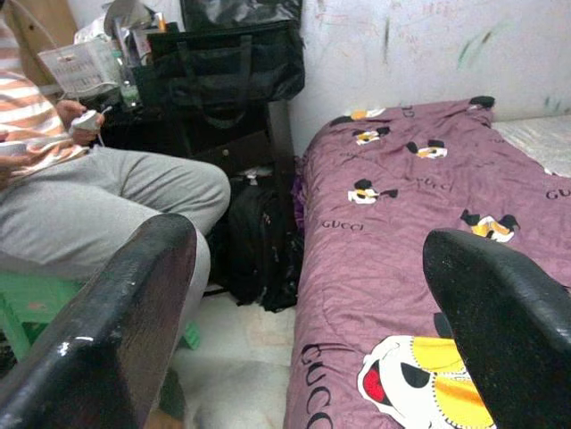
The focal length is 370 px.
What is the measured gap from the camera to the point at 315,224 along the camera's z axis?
0.878 meters

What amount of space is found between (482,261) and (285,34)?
3.506 feet

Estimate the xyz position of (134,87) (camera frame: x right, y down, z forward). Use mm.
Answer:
(-512, -434, 1243)

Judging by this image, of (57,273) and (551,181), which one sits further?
(551,181)

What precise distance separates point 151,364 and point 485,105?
57.99 inches

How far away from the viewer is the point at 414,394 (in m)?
0.448

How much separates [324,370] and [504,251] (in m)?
0.490

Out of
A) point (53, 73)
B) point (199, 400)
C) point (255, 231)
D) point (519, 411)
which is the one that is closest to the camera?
point (519, 411)

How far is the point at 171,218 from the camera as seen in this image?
0.316 feet

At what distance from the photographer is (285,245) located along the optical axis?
121.4 cm

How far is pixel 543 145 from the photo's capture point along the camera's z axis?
109.1 centimetres

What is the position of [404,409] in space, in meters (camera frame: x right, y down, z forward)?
(0.148, 0.238, 0.434)

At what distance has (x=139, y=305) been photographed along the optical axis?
6.4cm

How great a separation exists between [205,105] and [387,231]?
65.4cm

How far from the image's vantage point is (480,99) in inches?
50.40

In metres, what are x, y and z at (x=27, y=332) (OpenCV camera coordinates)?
(-0.619, 0.290, 0.878)

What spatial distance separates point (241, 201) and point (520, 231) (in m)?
0.722

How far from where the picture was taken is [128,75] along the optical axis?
49.50 inches

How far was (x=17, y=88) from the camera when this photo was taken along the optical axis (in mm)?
706

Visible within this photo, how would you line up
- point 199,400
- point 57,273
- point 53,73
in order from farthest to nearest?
point 53,73 > point 199,400 > point 57,273

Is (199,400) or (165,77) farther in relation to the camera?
(165,77)

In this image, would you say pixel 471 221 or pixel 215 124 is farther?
pixel 215 124

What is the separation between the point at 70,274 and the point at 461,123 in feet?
4.038
